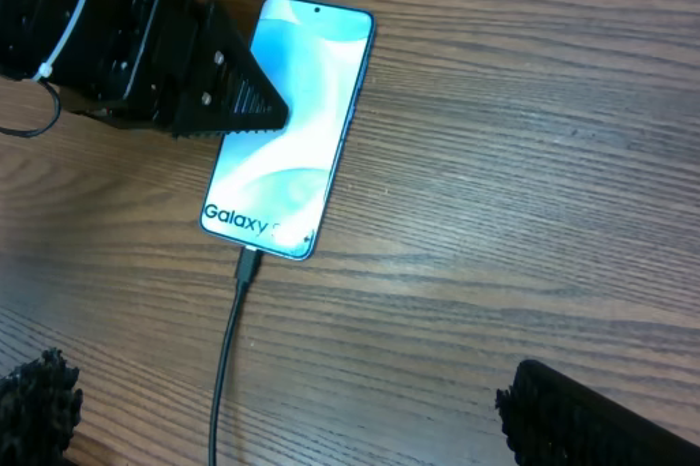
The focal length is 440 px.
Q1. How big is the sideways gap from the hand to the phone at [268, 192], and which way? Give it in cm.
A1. 2.1 left

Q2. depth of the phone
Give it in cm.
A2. 27.7

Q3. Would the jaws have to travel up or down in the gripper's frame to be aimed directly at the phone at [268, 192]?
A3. down

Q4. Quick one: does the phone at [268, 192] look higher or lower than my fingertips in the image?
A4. higher

